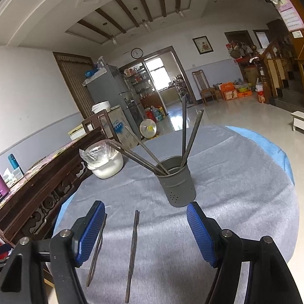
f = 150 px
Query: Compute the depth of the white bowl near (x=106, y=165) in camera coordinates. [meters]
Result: Approx. 0.636 metres.
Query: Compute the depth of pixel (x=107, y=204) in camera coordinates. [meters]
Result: Approx. 0.476 metres.
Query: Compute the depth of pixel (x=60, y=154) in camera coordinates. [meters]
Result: Approx. 0.696 metres.
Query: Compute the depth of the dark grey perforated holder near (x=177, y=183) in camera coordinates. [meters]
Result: Approx. 0.316 metres.
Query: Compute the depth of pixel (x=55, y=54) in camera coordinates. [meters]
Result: Approx. 2.044 metres.
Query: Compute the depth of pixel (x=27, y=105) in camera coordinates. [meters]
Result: Approx. 1.396 metres.
